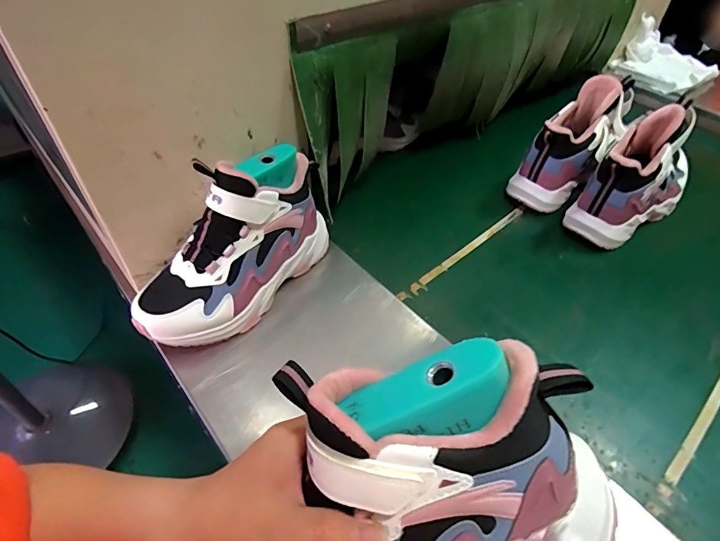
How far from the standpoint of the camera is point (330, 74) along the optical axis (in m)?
0.482

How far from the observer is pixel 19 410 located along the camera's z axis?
3.723ft

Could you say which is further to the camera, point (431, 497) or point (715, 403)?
point (715, 403)

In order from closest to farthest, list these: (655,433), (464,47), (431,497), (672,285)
1. (431,497)
2. (655,433)
3. (672,285)
4. (464,47)

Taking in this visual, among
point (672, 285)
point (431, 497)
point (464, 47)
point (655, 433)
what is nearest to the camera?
point (431, 497)

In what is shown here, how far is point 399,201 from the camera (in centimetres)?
65.9

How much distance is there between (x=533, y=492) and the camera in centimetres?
20.8

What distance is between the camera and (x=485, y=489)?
0.668 feet

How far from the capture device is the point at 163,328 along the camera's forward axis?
1.347 ft

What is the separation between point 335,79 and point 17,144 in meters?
2.007

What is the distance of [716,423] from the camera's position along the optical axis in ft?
1.415

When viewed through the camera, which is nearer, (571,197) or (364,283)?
(364,283)

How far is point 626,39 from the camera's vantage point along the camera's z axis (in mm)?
948

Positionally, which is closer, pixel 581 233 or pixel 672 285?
pixel 672 285

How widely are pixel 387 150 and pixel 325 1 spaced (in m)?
0.307

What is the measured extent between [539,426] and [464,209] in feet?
1.561

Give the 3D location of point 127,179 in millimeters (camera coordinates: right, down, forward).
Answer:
(-219, -85, 411)

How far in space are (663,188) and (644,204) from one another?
7.3 centimetres

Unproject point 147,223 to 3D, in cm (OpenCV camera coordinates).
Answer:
(-21.8, -4.8, 44.8)

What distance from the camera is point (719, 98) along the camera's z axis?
0.919 meters

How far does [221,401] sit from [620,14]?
985mm

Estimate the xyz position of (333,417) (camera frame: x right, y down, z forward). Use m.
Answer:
(-0.012, 0.067, 0.199)

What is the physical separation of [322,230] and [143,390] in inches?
42.18
